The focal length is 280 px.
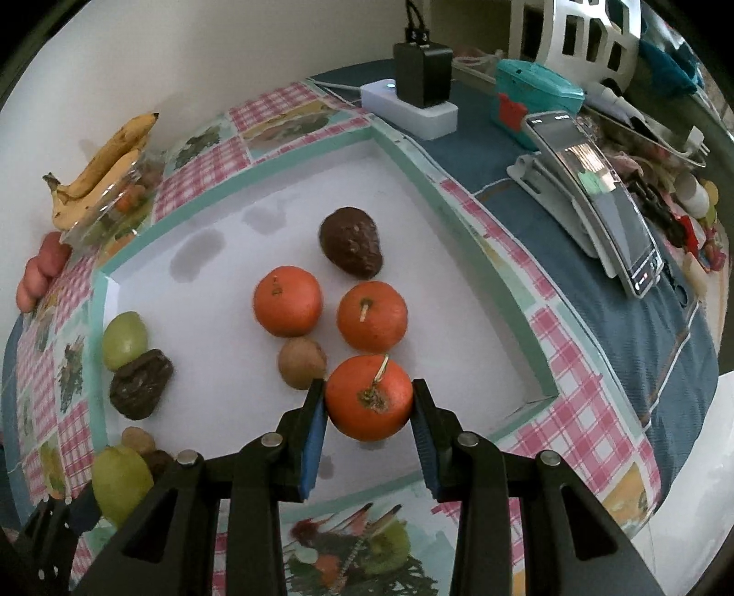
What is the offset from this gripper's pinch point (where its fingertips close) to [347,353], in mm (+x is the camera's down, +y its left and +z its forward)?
(-15, 11, 28)

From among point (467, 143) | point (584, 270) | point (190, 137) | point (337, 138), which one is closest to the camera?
point (584, 270)

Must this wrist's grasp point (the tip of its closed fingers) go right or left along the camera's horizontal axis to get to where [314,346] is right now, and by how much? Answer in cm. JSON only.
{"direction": "left", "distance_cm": 2.7}

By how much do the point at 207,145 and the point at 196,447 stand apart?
378 mm

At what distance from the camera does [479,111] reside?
257 mm

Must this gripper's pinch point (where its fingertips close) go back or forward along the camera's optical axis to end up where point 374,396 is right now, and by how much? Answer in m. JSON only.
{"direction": "back", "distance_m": 0.028}

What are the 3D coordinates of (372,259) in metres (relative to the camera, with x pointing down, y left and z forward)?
(-0.032, -0.004, 0.158)

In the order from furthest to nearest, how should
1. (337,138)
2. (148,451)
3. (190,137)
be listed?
(190,137) > (337,138) > (148,451)

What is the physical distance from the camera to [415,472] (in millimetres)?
123

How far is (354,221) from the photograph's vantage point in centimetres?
15.6

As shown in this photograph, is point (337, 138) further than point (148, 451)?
Yes

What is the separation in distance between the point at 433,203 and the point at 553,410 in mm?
150

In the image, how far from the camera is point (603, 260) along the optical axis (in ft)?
0.49

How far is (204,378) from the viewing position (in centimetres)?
16.1

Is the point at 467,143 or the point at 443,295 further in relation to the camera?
the point at 467,143

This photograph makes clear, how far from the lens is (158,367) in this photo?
149mm

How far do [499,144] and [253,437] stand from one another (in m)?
0.33

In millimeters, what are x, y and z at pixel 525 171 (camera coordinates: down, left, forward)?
(-128, -143, 197)

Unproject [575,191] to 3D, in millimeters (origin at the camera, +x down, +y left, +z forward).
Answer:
(-91, -154, 149)

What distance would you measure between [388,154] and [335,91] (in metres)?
0.23

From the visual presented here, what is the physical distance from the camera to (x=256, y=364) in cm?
16.1

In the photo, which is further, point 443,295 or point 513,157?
point 513,157

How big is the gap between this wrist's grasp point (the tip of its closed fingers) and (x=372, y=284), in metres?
0.05

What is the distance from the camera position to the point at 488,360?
0.482 feet

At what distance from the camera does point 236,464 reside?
6.6 cm

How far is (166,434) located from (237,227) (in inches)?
6.70

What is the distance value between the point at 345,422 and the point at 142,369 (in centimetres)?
14.4
